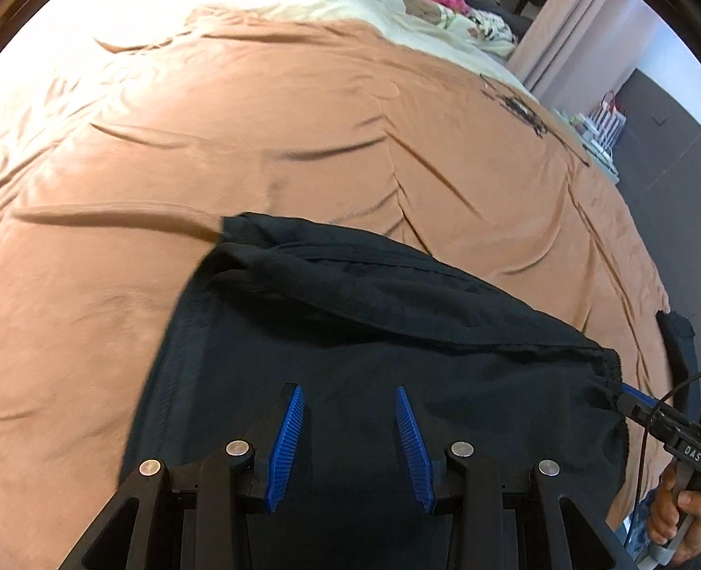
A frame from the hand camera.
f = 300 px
pixel (296, 415) / the black pants near (392, 345) distance = 8.1 centimeters
farther from lens, the black pants near (392, 345) or pixel (321, 500) = the black pants near (392, 345)
pixel (424, 165) distance to camera = 28.8 centimeters
measured depth of pixel (436, 112) = 36.9 centimeters
camera range to pixel (227, 290) = 15.6 centimeters
straight-line distance pixel (227, 290) to pixel (94, 289) = 9.1 centimeters
pixel (94, 289) range from camera = 13.5 centimeters
